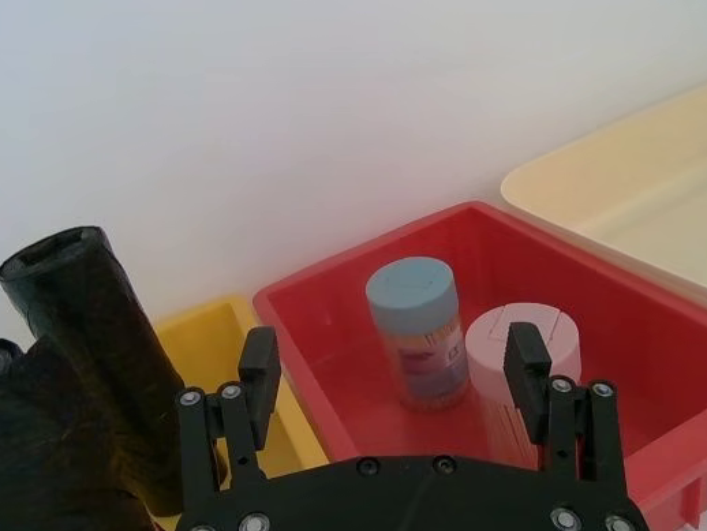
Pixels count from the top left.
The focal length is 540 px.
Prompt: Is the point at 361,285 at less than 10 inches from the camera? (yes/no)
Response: no

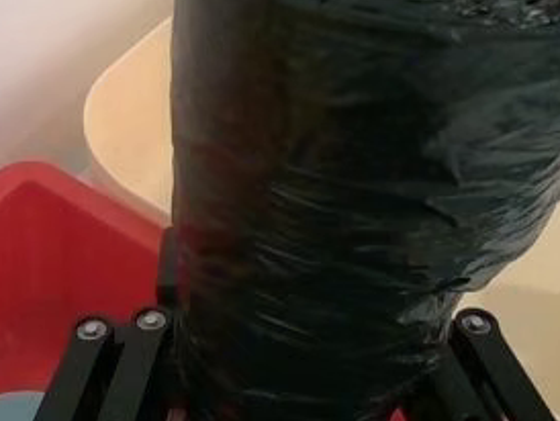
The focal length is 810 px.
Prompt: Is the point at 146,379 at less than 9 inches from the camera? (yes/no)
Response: yes

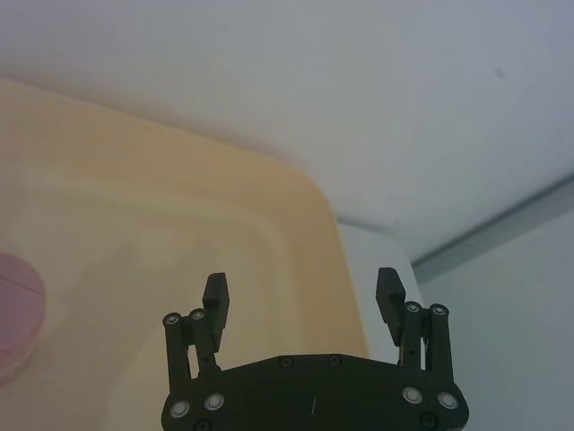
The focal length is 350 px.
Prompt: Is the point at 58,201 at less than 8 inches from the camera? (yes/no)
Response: no

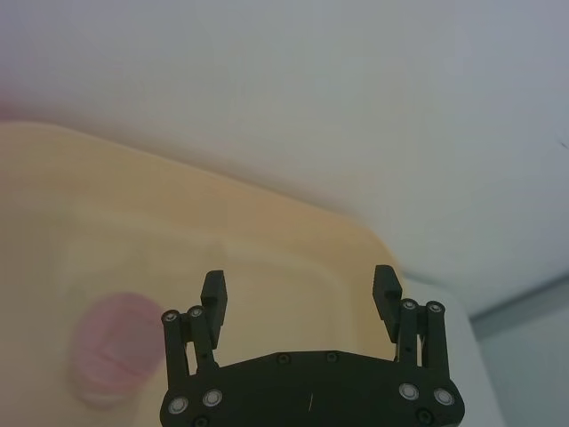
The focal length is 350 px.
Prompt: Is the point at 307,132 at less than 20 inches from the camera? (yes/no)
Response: yes

